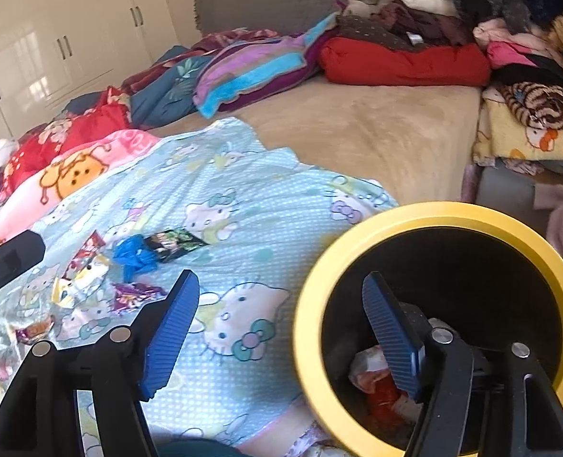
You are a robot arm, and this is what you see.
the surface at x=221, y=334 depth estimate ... 10.7 inches
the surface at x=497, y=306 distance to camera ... 10.8 inches
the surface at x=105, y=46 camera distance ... 79.6 inches
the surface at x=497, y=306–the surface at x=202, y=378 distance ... 13.3 inches
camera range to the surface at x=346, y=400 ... 13.5 inches
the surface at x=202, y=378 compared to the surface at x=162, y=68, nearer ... the surface at x=202, y=378
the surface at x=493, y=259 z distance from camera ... 10.4 inches
